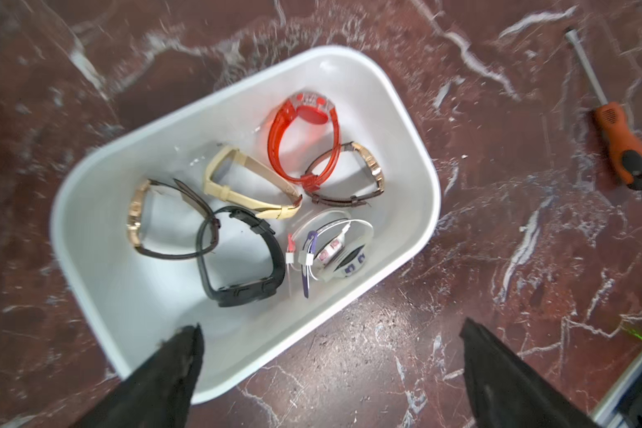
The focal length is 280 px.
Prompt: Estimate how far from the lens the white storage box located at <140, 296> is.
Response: Approx. 204 mm.

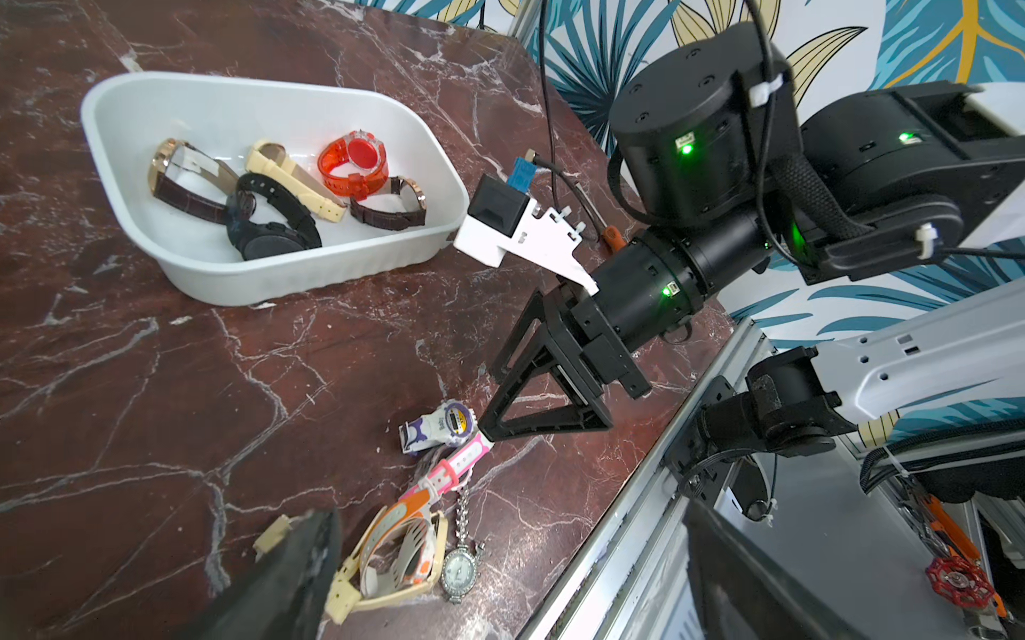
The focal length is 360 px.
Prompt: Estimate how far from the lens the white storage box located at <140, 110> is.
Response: Approx. 251 mm.

